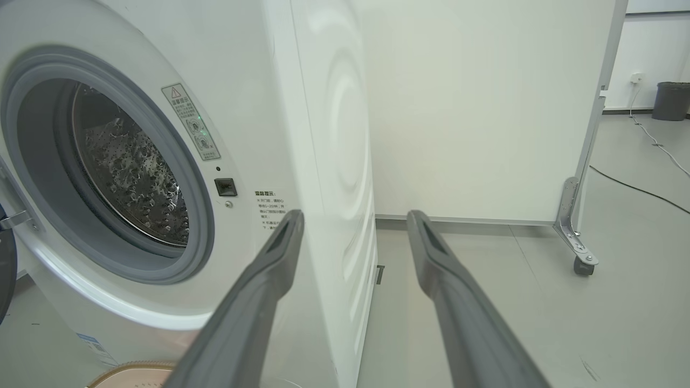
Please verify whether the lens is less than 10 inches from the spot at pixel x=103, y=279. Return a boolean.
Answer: False
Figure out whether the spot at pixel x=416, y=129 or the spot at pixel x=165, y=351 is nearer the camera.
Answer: Going with the spot at pixel x=165, y=351.
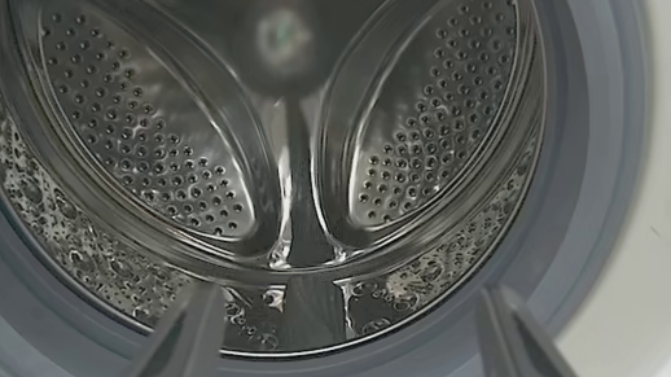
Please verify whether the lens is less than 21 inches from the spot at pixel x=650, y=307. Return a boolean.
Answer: True
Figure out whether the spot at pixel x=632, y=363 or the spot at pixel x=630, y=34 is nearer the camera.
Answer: Going with the spot at pixel x=630, y=34.
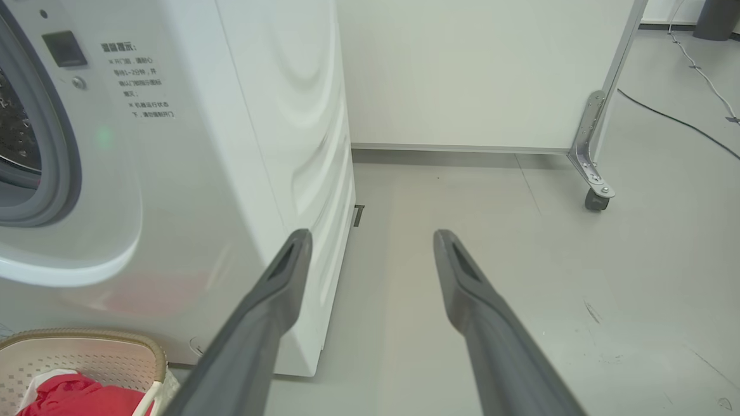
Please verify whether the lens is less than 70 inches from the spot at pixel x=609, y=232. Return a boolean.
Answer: True
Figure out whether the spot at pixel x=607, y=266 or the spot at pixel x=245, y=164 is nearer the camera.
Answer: Going with the spot at pixel x=245, y=164.
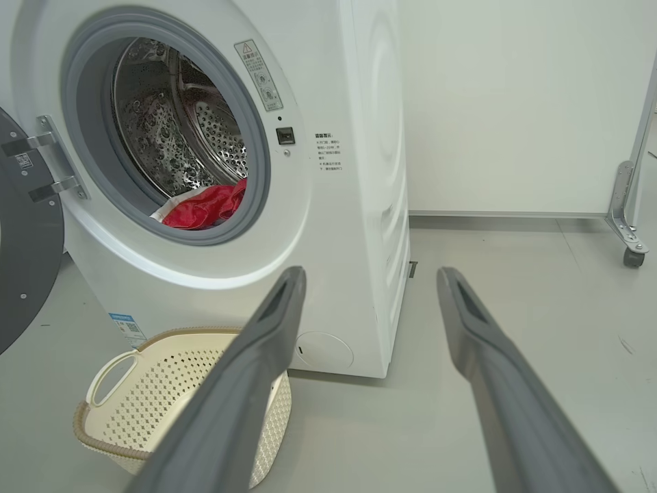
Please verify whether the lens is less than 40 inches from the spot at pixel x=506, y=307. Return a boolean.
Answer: True
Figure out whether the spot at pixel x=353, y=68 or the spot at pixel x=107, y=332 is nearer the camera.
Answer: Going with the spot at pixel x=353, y=68.
